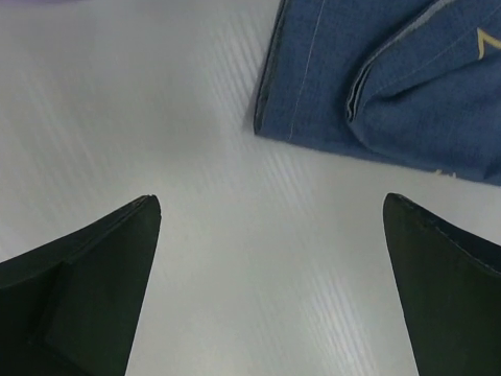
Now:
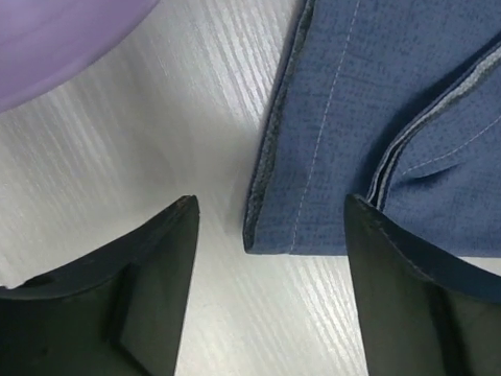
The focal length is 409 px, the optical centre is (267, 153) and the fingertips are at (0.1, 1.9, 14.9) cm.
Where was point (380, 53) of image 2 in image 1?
out of view
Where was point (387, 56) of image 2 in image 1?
out of view
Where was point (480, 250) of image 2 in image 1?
[444, 166]
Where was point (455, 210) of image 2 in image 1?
[421, 129]
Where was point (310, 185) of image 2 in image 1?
[304, 89]
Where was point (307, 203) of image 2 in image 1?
[301, 103]
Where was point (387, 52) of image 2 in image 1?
out of view
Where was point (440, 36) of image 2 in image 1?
out of view
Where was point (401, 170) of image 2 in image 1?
[374, 88]
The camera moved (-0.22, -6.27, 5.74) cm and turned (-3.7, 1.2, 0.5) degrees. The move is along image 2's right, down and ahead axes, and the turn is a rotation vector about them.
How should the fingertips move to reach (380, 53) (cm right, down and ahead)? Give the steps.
Match in image 1: out of view, so can't triangulate
Depth ≈ 15.7 cm
Right of the camera = (x − centre x) × depth / focal length = (380 − 267) × 15.7 / 409 = 4.3 cm
Down from the camera = (y − centre y) × depth / focal length = (53 − 153) × 15.7 / 409 = -3.8 cm
From the fingertips = (right, down, depth) − fingertips = (4.3, -3.8, 15.7) − (0.1, 1.9, 14.9) = (4.2, -5.7, 0.8) cm
Between the fingers? no
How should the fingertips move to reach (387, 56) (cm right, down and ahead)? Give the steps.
Match in image 1: out of view, so can't triangulate
Depth ≈ 15.9 cm
Right of the camera = (x − centre x) × depth / focal length = (387 − 267) × 15.9 / 409 = 4.7 cm
Down from the camera = (y − centre y) × depth / focal length = (56 − 153) × 15.9 / 409 = -3.8 cm
From the fingertips = (right, down, depth) − fingertips = (4.7, -3.8, 15.9) − (0.1, 1.9, 14.9) = (4.6, -5.7, 1.0) cm
Between the fingers? no
